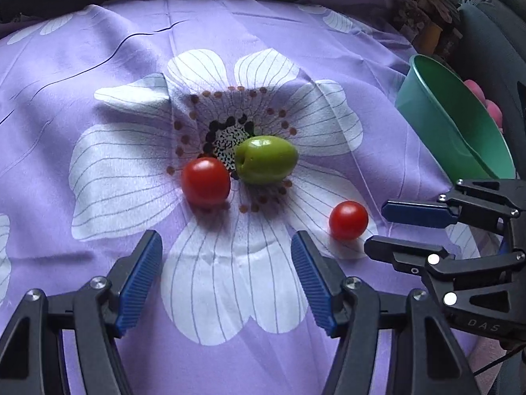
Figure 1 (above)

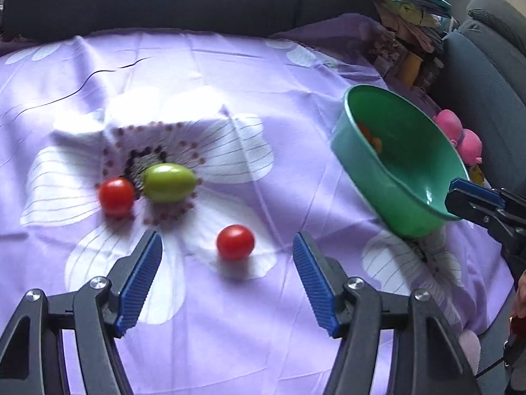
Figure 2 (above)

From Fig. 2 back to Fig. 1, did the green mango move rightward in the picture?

yes

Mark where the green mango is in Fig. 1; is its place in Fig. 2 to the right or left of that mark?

left

